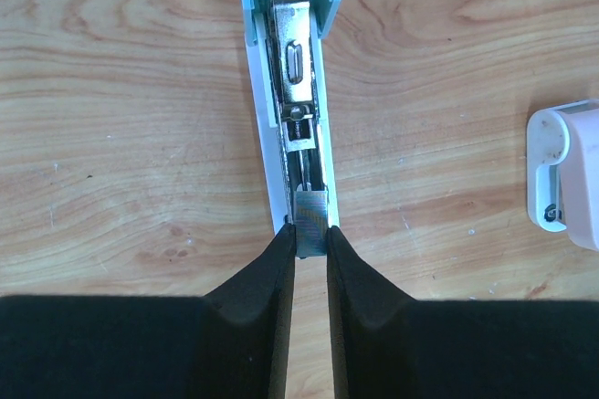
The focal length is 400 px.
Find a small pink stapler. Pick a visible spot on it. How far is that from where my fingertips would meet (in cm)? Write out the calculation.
Where the fingertips would meet: pixel (310, 233), depth ≈ 14.9 cm
Small pink stapler: pixel (580, 173), depth ≈ 16.5 cm
Ahead = object depth − fingertip depth = 16.5 − 14.9 = 1.6 cm
Right of the fingertips ≈ 11.4 cm
Down from the fingertips ≈ -2.3 cm
Total distance = √(ahead² + right² + down²) = √(1.6² + 11.4² + (-2.3)²) = 11.7 cm
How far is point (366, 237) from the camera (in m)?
0.194
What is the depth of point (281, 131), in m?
0.141
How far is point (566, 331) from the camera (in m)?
0.032
